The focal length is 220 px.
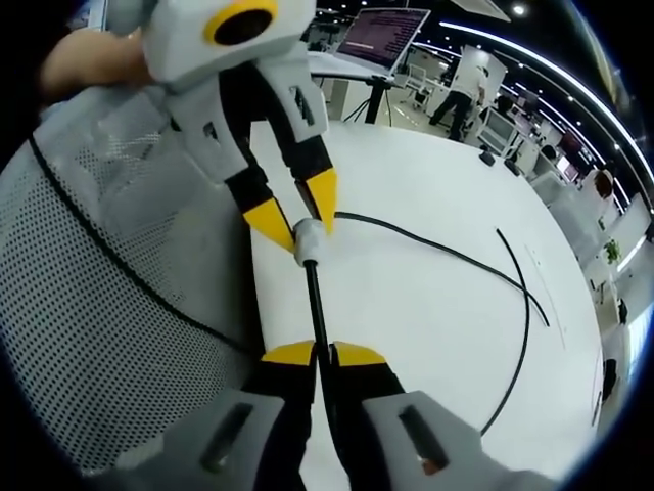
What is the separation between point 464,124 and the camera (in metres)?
2.591

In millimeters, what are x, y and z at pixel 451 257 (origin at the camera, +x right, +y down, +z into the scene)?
(185, 14, 288)

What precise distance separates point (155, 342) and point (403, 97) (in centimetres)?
536.0

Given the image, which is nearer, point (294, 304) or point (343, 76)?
point (294, 304)

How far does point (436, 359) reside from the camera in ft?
0.646

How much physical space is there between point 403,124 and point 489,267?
322.9 centimetres

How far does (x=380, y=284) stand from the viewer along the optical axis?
24.2 cm

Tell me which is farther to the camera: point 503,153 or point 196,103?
point 503,153

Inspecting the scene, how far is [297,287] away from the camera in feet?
0.732

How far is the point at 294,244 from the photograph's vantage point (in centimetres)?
13.8

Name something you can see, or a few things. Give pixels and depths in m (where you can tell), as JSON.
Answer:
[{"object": "cable", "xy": [313, 298]}, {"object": "gland", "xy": [308, 240], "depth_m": 0.130}]

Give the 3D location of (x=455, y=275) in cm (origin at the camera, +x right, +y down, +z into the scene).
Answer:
(18.2, 4.0, 26.9)

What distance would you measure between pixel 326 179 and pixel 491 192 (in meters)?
0.562

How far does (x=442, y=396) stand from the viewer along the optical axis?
0.171 m

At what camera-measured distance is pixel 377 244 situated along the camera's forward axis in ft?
0.900

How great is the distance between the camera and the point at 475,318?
0.234 meters

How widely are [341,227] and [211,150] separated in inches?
8.19

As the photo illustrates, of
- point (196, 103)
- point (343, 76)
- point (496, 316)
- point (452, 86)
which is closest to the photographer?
point (196, 103)
